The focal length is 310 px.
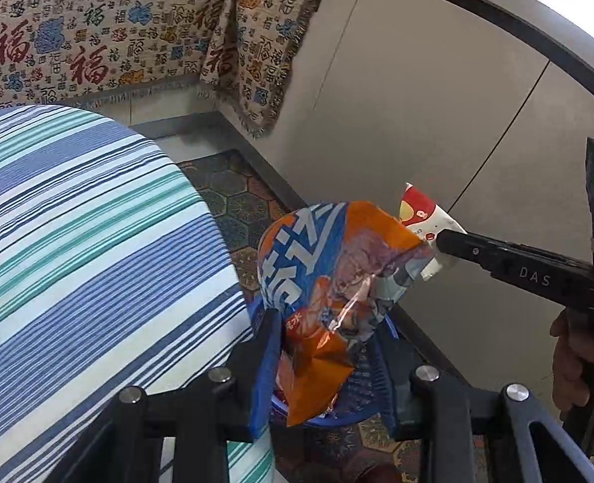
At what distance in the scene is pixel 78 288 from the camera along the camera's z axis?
0.17 m

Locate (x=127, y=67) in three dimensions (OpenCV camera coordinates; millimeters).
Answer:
(-520, -507, 698)

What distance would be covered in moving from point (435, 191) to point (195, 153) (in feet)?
2.77

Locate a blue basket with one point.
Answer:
(367, 393)

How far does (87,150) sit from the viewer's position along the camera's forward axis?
0.858 feet

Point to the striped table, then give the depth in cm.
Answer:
(79, 263), 18.4 cm

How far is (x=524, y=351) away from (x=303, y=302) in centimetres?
62.3

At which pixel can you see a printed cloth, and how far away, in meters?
[104,20], 0.529 meters

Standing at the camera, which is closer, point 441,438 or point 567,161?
point 441,438

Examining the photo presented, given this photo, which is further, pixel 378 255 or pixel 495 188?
pixel 495 188

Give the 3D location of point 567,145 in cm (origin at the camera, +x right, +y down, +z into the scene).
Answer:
(42.1, -14.9, 31.7)

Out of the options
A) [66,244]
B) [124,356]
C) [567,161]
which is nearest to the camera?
[124,356]

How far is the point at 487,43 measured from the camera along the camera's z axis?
355 mm

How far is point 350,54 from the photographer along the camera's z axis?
1.888ft

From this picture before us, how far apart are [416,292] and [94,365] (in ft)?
2.15

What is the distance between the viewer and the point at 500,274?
139 mm

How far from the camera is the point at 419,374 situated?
72 mm

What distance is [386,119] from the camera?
57.3 centimetres

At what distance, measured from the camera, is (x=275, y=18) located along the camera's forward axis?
24.98 inches

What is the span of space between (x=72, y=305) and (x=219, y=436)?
17.1 cm
